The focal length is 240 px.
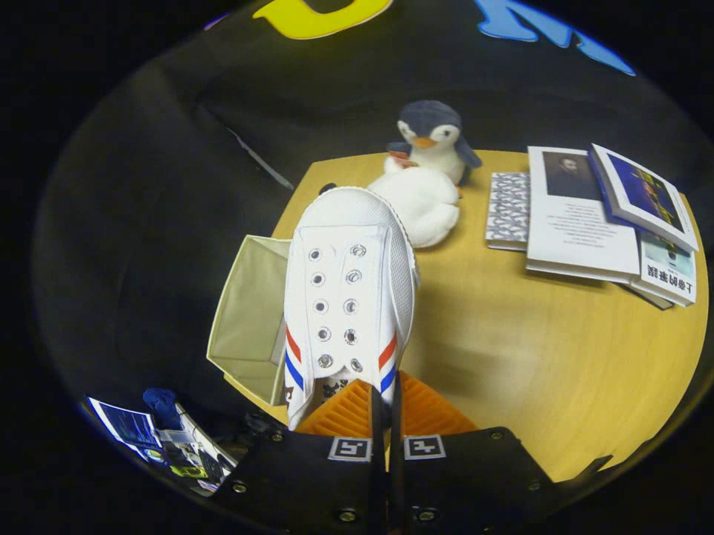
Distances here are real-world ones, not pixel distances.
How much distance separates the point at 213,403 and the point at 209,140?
1391mm

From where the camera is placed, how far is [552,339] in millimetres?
264

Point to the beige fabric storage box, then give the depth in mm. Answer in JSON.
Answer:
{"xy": [248, 316], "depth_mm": 463}

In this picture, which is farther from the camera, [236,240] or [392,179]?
[236,240]

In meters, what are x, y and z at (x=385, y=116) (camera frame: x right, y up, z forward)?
(0.061, 0.469, 0.534)

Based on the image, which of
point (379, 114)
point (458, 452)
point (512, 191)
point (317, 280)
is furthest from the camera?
point (379, 114)

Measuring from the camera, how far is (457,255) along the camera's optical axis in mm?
404

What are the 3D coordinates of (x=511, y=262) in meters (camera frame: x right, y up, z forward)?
(0.256, 0.012, 0.349)

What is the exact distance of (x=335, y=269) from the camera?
0.431ft

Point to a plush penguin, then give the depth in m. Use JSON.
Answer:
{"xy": [433, 137], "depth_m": 0.316}

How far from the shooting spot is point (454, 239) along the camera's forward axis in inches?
16.56

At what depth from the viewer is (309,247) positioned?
139 millimetres

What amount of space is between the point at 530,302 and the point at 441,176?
27.5 cm

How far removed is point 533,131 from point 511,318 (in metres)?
0.490

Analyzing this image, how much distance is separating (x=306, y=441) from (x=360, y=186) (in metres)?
0.635

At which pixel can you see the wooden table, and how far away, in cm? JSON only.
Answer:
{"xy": [544, 357], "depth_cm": 26.0}

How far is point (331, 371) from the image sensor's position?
0.398 feet

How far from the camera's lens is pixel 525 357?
10.89 inches

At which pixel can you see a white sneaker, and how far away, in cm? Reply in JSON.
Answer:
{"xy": [349, 297], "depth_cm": 12.6}

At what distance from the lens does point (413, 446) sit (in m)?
0.058

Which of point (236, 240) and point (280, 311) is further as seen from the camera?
point (236, 240)
